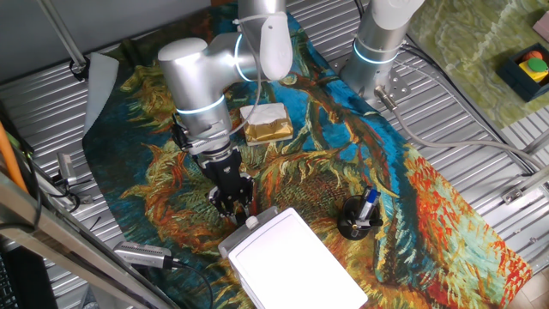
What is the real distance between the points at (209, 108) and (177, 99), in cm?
6.5
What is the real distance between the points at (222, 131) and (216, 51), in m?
0.158
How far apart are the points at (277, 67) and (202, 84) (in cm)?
14.7
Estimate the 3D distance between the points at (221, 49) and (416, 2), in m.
0.462
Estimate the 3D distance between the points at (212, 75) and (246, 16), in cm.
13.2
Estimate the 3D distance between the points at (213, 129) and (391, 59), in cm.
56.9
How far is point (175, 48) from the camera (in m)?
0.709
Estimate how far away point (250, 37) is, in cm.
76.4
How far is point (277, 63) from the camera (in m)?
0.762
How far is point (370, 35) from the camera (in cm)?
101.3
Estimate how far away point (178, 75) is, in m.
0.735
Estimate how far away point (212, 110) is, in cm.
78.3
